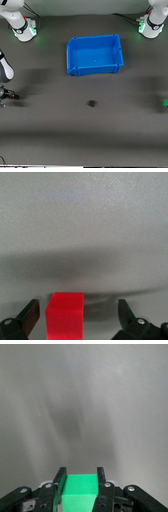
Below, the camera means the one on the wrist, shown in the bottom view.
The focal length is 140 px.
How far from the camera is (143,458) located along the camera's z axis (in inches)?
8.73

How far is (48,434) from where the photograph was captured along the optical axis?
0.761 feet

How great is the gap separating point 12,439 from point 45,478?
9.2cm

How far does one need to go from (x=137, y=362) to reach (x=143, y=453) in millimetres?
141

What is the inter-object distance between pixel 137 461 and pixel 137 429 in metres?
0.06

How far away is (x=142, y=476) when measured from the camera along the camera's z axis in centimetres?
22.9

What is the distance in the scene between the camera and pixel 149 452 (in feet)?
0.72

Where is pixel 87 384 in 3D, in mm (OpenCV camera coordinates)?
(6, -67, 207)

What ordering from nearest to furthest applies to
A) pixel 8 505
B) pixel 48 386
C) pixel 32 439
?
pixel 8 505 < pixel 48 386 < pixel 32 439

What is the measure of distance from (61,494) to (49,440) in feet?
0.42

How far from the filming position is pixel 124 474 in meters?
0.23

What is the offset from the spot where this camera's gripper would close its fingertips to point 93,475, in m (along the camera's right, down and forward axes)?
(0.013, -0.015, -0.024)

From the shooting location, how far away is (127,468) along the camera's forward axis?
22.9cm

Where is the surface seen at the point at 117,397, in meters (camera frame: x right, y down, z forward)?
(0.052, -0.047, 0.205)

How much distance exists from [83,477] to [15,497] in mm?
61

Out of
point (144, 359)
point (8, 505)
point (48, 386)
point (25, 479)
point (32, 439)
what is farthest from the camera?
point (25, 479)

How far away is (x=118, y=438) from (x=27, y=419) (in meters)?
0.15

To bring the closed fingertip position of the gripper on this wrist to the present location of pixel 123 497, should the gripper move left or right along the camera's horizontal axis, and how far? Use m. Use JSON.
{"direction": "right", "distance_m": 0.034}

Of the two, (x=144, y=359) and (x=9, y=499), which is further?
(x=144, y=359)

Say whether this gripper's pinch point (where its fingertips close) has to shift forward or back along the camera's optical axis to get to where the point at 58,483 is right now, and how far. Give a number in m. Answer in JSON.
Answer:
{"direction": "back", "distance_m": 0.040}

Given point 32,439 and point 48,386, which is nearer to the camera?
point 48,386

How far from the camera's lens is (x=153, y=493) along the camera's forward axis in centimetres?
23.4

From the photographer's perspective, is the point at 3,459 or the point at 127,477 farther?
the point at 3,459

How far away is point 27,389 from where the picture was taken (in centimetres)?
22.0

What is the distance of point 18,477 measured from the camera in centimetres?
25.9

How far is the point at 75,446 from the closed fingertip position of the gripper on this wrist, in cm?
7.6

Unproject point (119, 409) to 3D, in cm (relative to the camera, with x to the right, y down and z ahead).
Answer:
(5.5, -2.8, 20.9)
